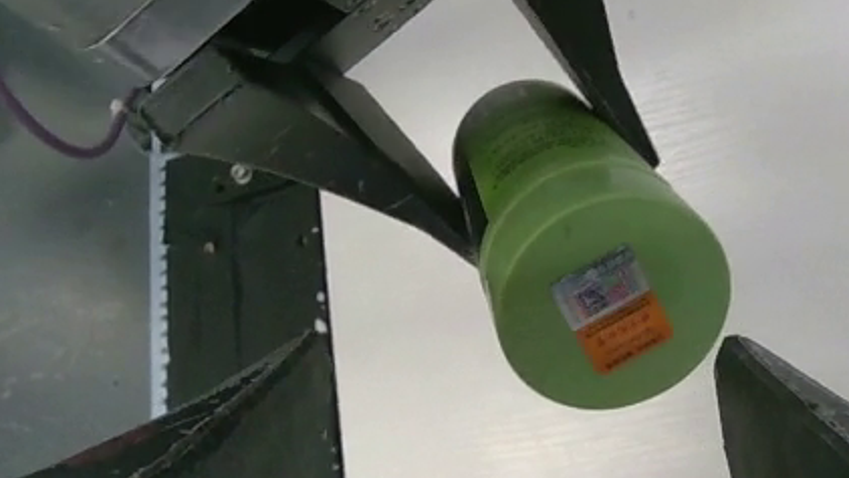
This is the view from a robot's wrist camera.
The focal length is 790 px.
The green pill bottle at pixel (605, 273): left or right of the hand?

right

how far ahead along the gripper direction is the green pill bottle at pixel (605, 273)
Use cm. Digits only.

1.7

